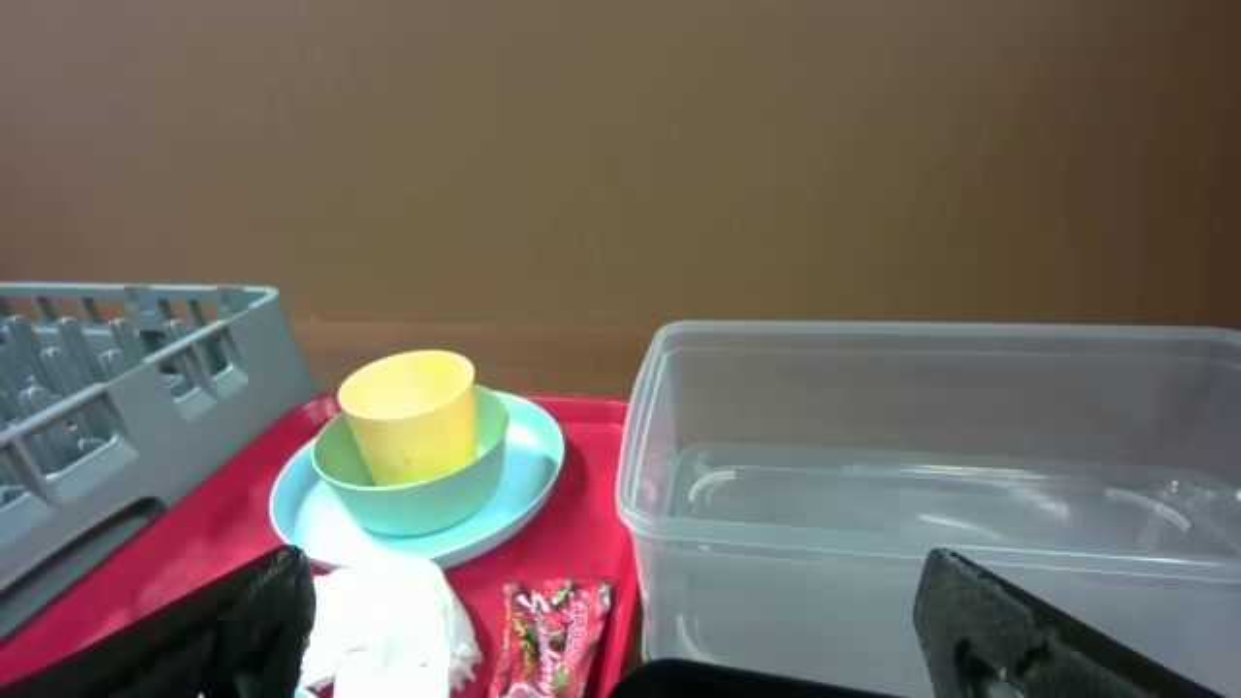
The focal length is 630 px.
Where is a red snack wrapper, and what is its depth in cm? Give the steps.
Position in the image: (557, 609)
Endpoints: (504, 631), (598, 645)
Span in the image = √((598 − 504)² + (645 − 631)²) = 95 px
Real span ≈ 4.6 cm
Distance from the camera = focal length × real span ÷ span in the image = 630 × 4.6 ÷ 95 = 30.5 cm
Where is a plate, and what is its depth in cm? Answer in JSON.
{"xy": [313, 522], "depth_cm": 38.2}
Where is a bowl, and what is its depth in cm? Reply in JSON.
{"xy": [419, 507], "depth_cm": 34.1}
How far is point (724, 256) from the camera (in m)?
0.59
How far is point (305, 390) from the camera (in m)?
0.51
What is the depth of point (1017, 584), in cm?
21.1
